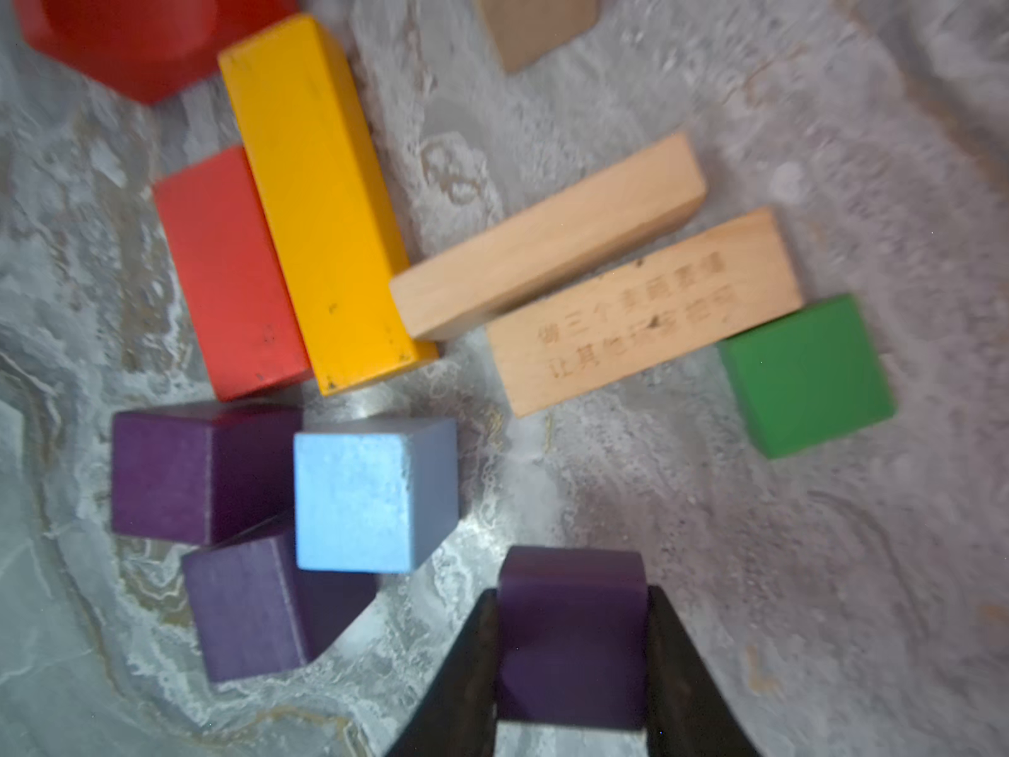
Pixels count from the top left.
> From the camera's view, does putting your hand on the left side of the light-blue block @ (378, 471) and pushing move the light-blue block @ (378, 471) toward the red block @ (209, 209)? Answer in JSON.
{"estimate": "no"}
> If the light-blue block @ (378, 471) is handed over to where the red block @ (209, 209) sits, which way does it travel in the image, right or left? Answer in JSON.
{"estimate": "left"}
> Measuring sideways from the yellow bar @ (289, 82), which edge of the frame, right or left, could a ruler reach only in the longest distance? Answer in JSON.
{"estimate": "right"}
